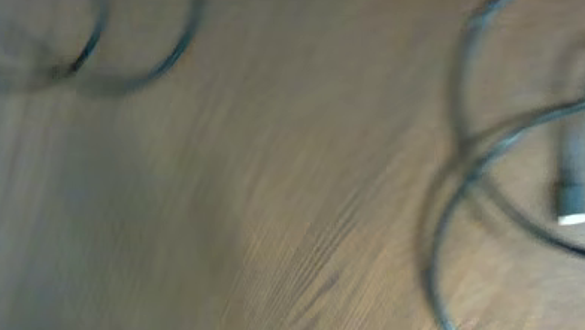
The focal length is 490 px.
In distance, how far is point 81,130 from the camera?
17.21 inches

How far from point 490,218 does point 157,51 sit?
285mm

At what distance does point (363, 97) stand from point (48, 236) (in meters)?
0.313

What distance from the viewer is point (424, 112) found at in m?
0.323

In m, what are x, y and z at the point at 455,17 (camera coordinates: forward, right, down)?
(0.315, 0.107, -0.096)

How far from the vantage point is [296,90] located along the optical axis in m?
0.359

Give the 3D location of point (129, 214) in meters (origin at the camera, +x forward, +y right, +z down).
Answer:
(0.418, -0.136, 0.042)

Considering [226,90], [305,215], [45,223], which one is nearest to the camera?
[305,215]

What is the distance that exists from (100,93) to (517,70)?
0.328m

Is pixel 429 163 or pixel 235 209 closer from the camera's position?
pixel 429 163

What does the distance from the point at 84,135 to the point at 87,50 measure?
7.2cm

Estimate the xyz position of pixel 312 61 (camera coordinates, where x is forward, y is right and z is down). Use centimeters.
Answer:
(35.4, 1.5, -7.3)

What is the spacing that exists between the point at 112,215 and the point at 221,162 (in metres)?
0.116

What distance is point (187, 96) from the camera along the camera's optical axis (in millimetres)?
395

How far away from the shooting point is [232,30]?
37.9 cm

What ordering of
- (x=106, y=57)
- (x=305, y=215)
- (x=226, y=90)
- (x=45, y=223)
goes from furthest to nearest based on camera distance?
(x=45, y=223) > (x=106, y=57) > (x=226, y=90) > (x=305, y=215)

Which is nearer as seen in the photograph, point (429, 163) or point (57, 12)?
point (429, 163)

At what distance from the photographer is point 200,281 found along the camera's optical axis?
391 millimetres

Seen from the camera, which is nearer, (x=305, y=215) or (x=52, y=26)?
(x=305, y=215)

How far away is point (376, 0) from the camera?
1.101 feet

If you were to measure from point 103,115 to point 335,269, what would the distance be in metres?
0.236

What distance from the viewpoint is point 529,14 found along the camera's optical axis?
0.978 feet

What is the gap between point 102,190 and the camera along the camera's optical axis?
1.406ft
